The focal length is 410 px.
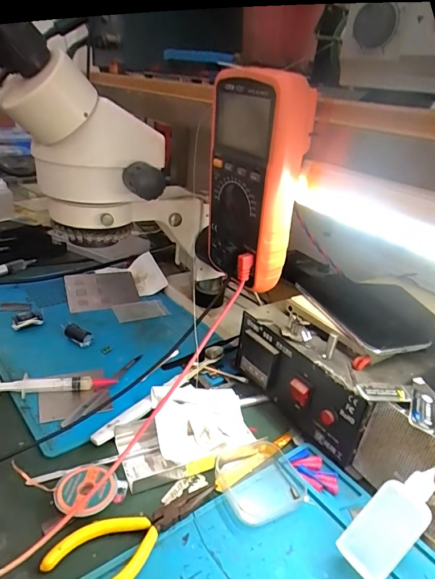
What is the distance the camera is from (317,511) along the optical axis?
32.5 cm

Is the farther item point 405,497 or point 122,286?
point 122,286

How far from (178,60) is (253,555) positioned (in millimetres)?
550

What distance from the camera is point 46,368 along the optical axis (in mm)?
466

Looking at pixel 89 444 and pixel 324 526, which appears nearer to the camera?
pixel 324 526

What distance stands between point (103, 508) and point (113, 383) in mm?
143

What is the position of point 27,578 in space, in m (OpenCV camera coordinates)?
(-0.124, 0.188, 0.266)

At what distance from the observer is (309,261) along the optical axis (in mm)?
667

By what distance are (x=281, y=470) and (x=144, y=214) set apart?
285mm

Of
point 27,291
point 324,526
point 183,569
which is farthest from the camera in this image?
point 27,291

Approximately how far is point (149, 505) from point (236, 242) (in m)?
0.233

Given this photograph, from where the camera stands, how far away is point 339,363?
1.220 feet

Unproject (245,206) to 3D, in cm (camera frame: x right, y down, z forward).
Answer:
(2.3, -7.0, 34.8)

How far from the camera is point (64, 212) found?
0.417m

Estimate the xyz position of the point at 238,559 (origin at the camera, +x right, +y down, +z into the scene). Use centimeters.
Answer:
(1.5, 19.1, 28.9)

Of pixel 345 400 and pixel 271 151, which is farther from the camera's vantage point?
pixel 345 400

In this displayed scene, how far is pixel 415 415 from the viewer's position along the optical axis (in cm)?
30.5

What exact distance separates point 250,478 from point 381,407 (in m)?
0.125

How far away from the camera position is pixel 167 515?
1.000 ft

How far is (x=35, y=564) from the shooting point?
271mm

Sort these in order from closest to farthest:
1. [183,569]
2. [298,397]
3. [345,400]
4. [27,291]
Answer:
[183,569] → [345,400] → [298,397] → [27,291]

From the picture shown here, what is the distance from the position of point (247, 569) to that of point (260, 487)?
68mm

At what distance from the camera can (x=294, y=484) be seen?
0.346 meters
